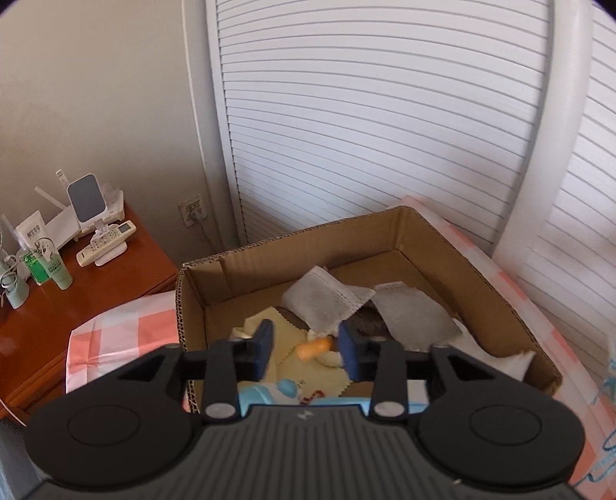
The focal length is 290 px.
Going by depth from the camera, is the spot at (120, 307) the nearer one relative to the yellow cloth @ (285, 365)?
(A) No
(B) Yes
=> A
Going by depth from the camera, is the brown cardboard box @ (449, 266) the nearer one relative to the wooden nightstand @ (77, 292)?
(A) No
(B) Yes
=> B
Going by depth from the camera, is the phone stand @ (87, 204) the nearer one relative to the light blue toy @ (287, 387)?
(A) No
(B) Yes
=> A
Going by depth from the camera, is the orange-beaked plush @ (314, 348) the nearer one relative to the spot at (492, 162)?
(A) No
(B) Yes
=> B
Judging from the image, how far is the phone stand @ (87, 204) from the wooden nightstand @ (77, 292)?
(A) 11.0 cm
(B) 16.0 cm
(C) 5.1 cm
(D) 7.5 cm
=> B
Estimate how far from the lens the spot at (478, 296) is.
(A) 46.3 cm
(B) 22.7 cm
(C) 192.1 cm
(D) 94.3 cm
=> B
